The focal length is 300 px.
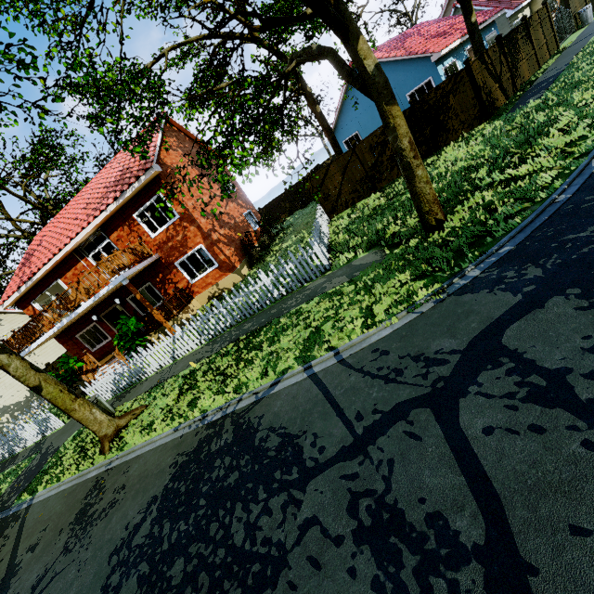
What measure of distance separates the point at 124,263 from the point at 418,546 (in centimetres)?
1477

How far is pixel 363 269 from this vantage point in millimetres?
7746

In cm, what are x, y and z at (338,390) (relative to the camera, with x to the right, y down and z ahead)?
(66, 149, 475)

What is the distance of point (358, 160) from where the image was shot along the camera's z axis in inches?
564

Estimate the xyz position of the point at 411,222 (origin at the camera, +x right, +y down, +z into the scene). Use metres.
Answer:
(3.26, -2.12, 8.44)

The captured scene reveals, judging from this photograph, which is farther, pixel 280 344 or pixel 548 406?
pixel 280 344

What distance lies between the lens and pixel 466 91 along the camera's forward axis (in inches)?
500

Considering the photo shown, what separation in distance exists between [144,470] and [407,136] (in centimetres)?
926

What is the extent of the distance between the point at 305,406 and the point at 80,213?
58.1ft

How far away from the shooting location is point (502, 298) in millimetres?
4254

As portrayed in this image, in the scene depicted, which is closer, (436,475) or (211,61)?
(436,475)

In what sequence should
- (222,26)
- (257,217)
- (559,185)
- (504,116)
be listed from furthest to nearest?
1. (257,217)
2. (504,116)
3. (559,185)
4. (222,26)

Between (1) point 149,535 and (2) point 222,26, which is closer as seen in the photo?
(1) point 149,535

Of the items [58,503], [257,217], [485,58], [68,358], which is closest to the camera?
[58,503]

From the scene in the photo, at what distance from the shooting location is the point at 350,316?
6.33 m

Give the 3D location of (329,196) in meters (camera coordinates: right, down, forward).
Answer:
(1.64, -5.16, 15.21)

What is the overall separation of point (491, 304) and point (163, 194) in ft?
47.5

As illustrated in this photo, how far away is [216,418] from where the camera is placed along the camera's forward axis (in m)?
6.39

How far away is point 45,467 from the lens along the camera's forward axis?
10.7 metres

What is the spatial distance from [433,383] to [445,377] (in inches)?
6.3

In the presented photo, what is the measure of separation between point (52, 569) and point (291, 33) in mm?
18433

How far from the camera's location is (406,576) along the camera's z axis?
240 cm

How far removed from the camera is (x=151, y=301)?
1811 cm
